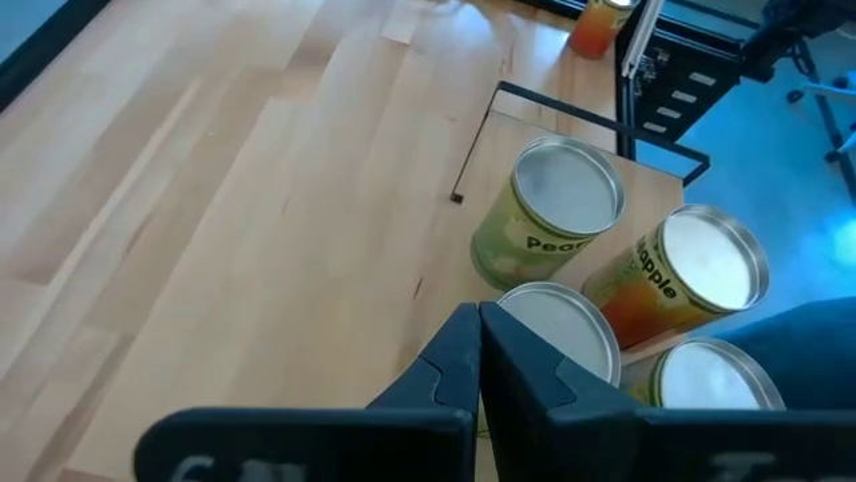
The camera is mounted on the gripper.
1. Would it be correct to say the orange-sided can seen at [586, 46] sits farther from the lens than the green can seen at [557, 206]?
yes
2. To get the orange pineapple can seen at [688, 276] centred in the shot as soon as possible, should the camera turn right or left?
right
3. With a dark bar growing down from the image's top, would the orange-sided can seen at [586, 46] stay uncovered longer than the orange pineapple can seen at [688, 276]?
no
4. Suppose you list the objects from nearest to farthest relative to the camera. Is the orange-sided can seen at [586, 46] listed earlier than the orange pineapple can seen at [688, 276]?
no
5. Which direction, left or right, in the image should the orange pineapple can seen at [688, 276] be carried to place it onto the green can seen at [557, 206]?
left
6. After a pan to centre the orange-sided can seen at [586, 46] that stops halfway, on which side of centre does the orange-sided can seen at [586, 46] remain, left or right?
right
